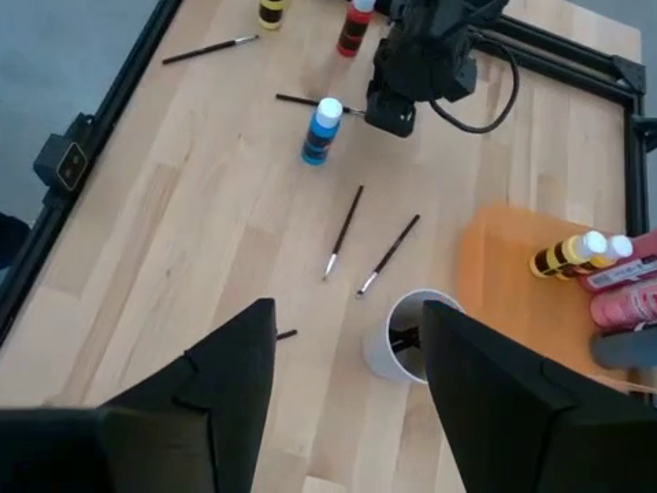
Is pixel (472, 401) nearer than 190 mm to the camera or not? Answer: yes
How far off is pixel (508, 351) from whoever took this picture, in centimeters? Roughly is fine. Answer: Maybe 8 cm.
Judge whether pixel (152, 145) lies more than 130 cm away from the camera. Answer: no
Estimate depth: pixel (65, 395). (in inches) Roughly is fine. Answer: 17 in or so.
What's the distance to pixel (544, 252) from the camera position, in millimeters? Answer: It's 584 mm away.
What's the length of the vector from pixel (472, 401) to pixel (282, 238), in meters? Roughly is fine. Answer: The distance is about 0.46 m.
